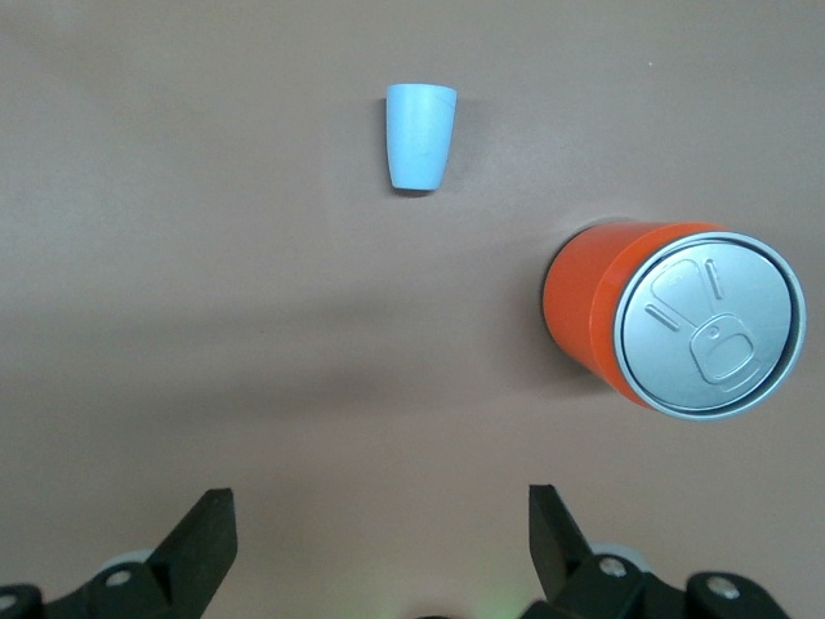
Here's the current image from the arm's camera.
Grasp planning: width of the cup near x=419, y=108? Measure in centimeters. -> Close to 6.9 centimeters.
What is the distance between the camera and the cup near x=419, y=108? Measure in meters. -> 0.519 meters or so.
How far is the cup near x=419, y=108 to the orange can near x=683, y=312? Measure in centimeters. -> Roughly 32.4 centimeters.
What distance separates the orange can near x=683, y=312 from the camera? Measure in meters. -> 0.422 meters.
